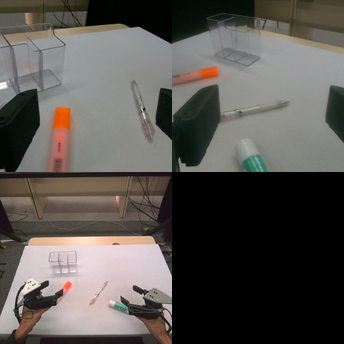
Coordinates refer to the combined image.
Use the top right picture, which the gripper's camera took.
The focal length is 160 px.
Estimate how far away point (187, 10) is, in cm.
94.0
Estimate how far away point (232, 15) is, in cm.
42.4
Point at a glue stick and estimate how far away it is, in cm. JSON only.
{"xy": [251, 159], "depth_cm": 17.6}
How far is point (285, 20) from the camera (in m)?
1.878
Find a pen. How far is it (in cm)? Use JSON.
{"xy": [253, 108], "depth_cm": 27.1}
